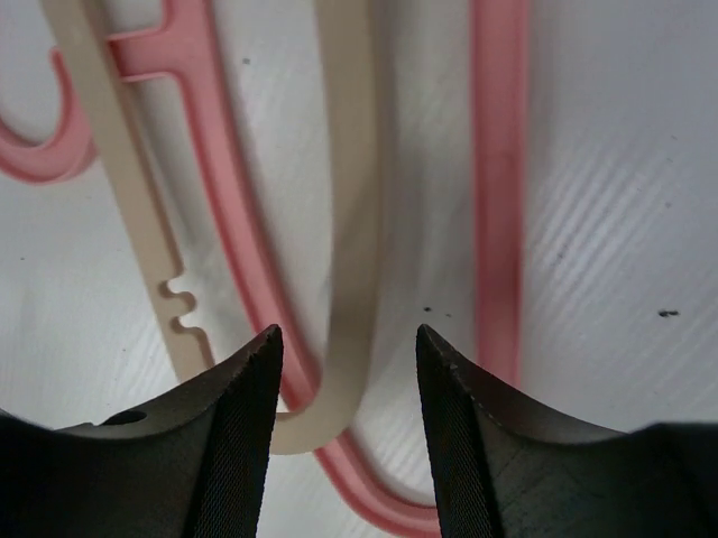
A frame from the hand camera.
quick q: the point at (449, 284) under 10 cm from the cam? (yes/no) no
